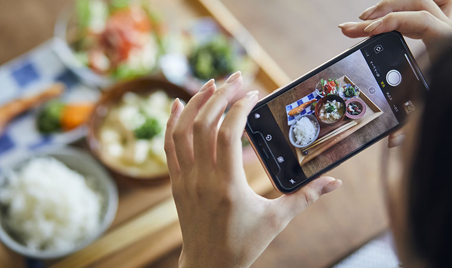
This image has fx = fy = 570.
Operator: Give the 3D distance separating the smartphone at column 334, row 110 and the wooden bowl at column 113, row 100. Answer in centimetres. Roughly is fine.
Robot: approximately 27 centimetres
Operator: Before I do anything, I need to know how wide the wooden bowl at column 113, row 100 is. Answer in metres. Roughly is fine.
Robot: approximately 0.11 metres
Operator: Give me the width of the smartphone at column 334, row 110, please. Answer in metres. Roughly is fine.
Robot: approximately 0.07 metres
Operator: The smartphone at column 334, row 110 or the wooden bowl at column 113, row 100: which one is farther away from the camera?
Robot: the wooden bowl
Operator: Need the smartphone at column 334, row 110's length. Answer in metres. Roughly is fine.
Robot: approximately 0.15 metres
